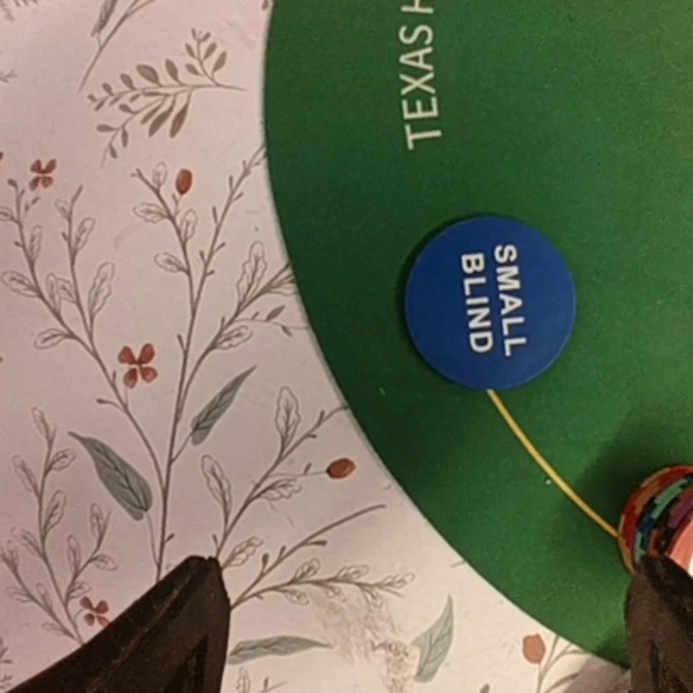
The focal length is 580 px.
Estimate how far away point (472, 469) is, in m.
0.16
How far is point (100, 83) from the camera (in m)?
0.17
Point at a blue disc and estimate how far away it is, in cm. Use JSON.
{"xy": [489, 290], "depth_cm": 15.9}
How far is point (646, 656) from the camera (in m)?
0.08
